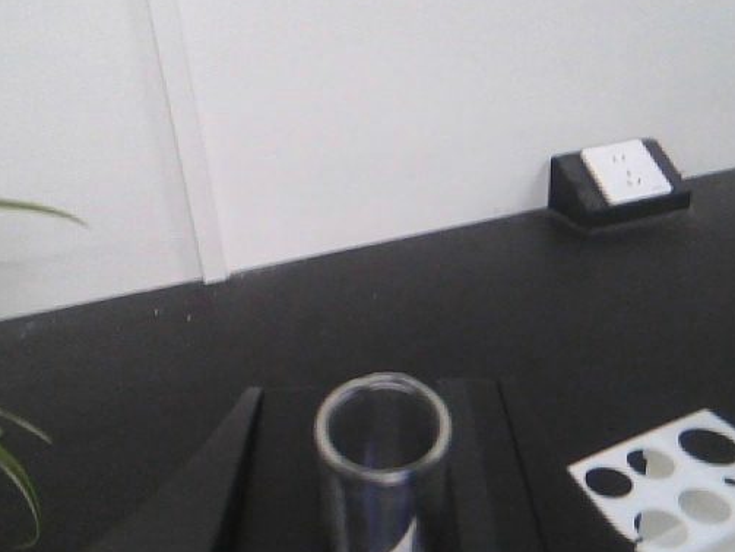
In this picture, how far from the camera is the surface at <94, 227>? Answer in a sentence. Answer: I'd estimate 76.5 cm.
Where along the depth axis is the surface at <2, 83>, counting from the camera? Tell me briefly. Answer: About 68.1 cm.
Find the distance between the surface at <76, 473> and the camera. Answer in a sentence. Answer: It's 55.0 cm away.
